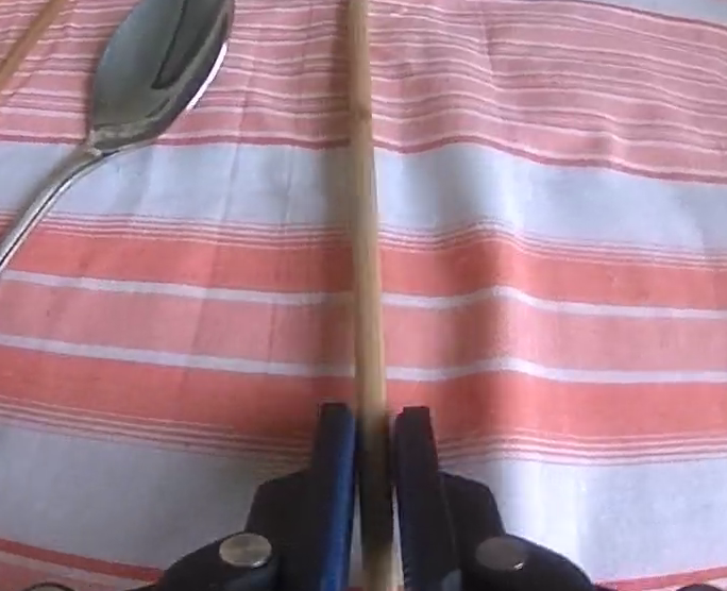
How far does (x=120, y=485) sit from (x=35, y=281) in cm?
5.6

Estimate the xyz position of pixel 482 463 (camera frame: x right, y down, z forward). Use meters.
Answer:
(0.023, 0.034, 0.126)

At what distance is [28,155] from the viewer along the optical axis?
6.49 inches

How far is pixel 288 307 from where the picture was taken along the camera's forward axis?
145mm

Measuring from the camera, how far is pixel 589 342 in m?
0.142

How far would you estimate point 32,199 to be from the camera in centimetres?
15.7

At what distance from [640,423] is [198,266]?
106mm

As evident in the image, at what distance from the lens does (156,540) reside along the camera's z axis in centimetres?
11.7

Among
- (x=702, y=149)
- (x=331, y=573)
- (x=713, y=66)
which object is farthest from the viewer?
(x=713, y=66)

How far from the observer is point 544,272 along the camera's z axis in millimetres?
150

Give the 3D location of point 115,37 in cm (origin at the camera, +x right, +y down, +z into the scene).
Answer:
(-7.4, -7.5, 17.3)

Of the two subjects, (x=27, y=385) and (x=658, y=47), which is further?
(x=658, y=47)

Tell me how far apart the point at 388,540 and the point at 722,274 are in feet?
0.360

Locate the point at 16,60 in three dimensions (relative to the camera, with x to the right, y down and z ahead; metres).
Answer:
(-0.115, -0.075, 0.183)

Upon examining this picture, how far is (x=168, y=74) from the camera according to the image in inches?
6.51

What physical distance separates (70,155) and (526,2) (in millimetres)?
161

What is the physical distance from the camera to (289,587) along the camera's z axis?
7.3 cm

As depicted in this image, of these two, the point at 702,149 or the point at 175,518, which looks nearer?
the point at 175,518

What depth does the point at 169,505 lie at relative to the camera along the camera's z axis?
0.121 m

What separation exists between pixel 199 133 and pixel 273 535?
12.1 cm

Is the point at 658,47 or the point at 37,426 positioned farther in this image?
the point at 658,47

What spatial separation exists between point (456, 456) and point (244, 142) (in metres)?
0.098

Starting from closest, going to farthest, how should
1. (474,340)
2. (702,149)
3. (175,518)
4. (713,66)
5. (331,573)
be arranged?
(331,573) → (175,518) → (474,340) → (702,149) → (713,66)
